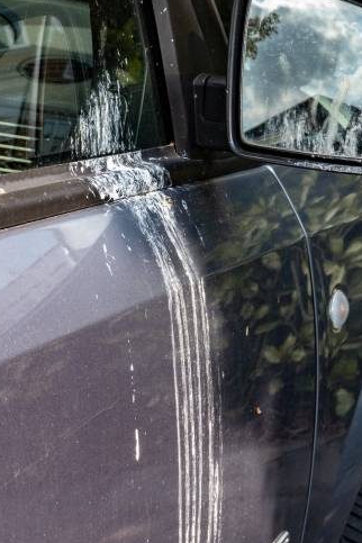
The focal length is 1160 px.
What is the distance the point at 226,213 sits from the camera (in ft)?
5.36

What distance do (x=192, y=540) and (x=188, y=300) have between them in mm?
294

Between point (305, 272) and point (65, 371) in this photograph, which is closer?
point (65, 371)

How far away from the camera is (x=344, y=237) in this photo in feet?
6.55

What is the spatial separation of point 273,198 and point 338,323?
0.87 feet

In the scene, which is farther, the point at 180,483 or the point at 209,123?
the point at 209,123

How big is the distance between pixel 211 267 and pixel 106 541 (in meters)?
0.42

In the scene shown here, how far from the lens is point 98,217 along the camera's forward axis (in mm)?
1344

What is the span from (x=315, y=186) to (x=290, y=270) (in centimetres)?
28

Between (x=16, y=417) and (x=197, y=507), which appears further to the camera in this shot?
(x=197, y=507)

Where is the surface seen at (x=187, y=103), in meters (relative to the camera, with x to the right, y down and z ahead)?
(0.01, -0.24, 1.64)

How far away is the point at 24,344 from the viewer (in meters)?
1.09

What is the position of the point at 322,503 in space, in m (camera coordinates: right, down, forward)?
(0.24, 0.39, 1.96)

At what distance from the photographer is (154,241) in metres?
1.40

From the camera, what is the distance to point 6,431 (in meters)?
1.05

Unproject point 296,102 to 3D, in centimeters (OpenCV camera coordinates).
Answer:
(16, -24, 166)

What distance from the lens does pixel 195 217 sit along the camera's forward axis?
1.54m

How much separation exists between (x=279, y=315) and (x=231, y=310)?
0.17 meters

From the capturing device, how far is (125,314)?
1.26 m

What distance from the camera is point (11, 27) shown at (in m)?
1.65

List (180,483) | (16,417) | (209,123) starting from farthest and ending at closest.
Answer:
(209,123) > (180,483) > (16,417)

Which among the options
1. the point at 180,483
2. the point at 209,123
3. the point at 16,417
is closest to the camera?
the point at 16,417

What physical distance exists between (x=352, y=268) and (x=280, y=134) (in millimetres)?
470
